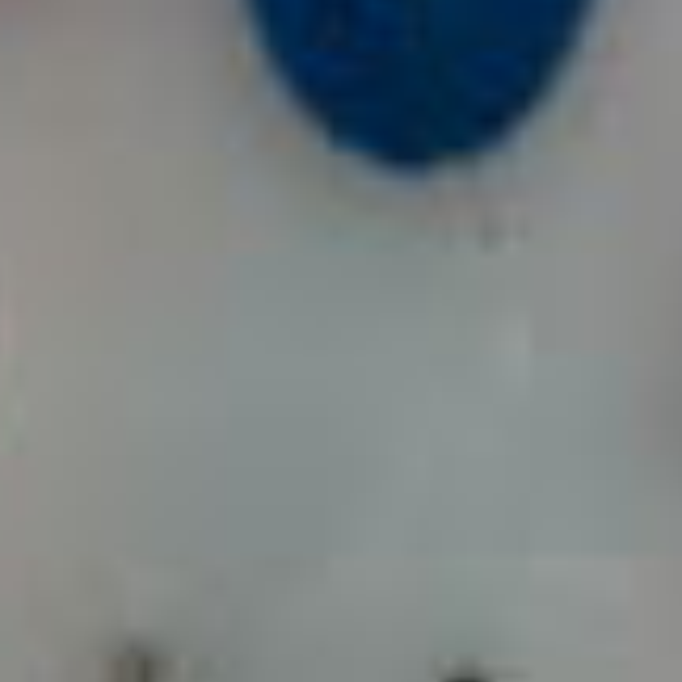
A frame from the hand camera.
**What's the distance from my viewpoint to the spot at 94,94?**
0.265 m

**whats closer to the camera the spot at 663,372 or the spot at 435,6**
The spot at 435,6

**I want to know how far the spot at 473,536 is from the camera.**
0.297 m

**Depth to the spot at 145,498, please.**
0.302 m

**How far away from the viewer does the spot at 637,309 sit?**
0.274 m

**i need the depth for the spot at 625,524**
0.292 m

